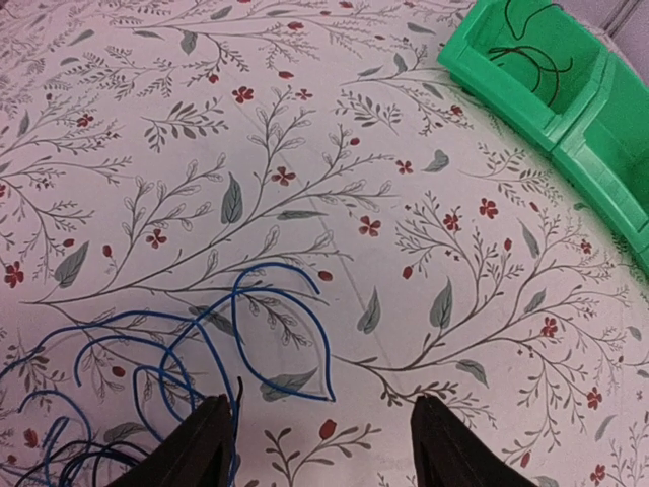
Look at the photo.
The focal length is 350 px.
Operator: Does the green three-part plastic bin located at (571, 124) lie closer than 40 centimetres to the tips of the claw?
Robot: Yes.
